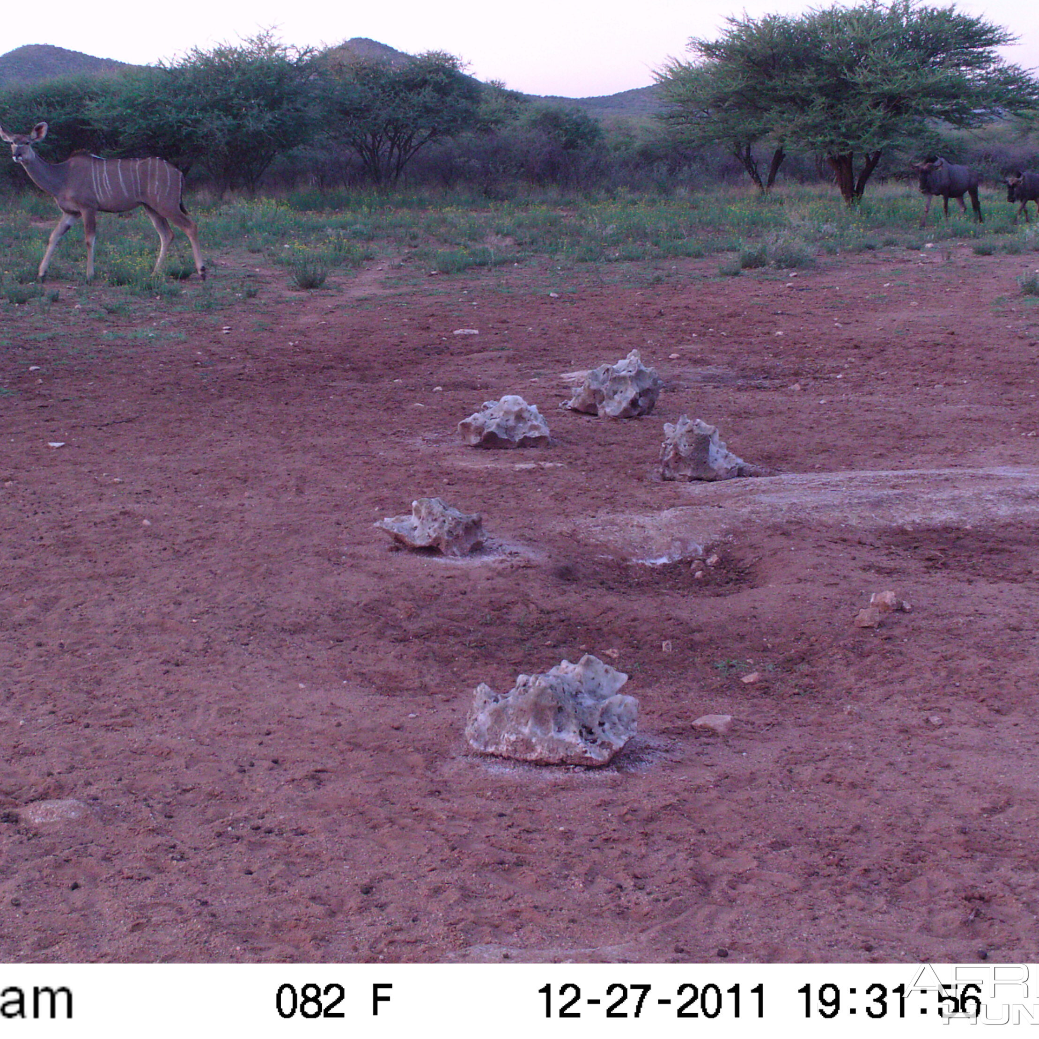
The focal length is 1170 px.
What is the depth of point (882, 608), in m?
4.590
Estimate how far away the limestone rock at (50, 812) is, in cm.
307.8
